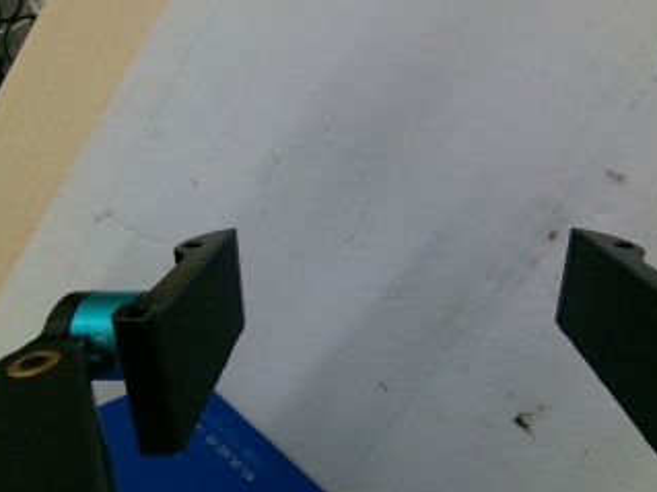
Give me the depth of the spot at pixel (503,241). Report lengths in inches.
Approximately 6.9 inches.
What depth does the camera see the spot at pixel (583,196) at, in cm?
Approximately 16.6 centimeters.
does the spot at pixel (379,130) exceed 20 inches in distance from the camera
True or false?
False.
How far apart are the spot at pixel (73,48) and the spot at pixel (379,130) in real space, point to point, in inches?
Approximately 7.6 inches.
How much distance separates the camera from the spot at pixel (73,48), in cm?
Approximately 26.4 centimeters.
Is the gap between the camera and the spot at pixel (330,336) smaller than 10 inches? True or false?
True.
